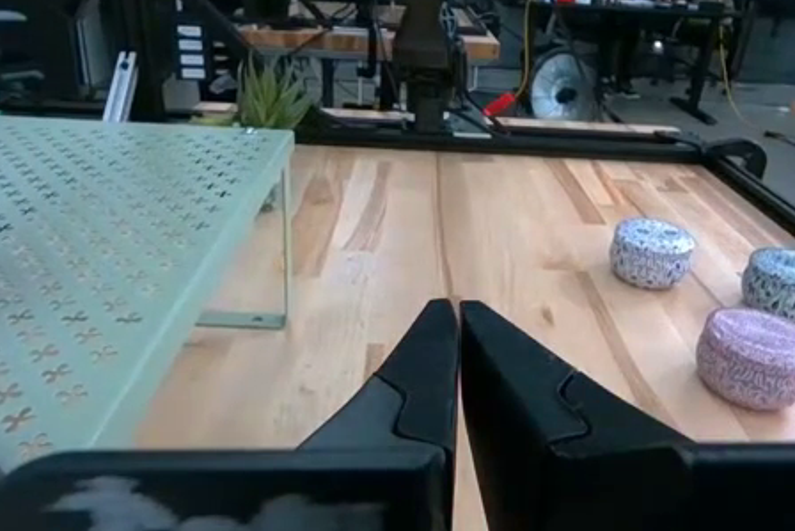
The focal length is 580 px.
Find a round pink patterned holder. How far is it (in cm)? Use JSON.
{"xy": [756, 352], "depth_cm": 32.9}
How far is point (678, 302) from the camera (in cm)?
44.7
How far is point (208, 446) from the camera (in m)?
0.30
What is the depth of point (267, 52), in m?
1.70
